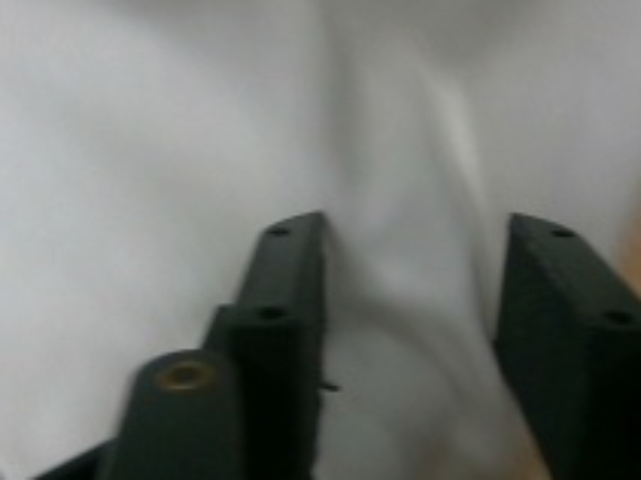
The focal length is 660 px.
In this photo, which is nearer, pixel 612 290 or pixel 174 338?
pixel 612 290

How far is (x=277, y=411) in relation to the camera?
3.02 inches

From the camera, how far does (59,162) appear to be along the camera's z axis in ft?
0.455

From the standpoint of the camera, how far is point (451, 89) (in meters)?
0.142

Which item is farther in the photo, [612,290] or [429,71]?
[429,71]

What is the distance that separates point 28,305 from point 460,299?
8.0cm

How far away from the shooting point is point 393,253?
119 millimetres

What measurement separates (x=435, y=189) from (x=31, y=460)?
86 mm

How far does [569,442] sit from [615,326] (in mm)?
15

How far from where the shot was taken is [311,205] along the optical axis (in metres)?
0.129

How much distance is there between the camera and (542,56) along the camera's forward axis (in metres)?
0.146

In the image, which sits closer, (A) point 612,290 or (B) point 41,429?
(A) point 612,290

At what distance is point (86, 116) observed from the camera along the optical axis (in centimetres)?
14.3

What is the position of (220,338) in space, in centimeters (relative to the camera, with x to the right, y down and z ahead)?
(-1.2, 1.1, 7.7)

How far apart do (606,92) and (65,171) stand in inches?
4.65

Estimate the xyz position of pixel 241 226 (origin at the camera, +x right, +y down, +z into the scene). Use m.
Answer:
(-0.015, -0.003, 0.130)

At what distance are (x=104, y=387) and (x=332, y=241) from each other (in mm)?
48

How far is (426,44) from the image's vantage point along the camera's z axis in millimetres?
147

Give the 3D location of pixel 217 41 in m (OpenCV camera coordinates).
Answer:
(-0.023, -0.045, 0.149)

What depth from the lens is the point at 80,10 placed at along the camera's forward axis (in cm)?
15.3

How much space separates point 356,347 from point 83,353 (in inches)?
1.96
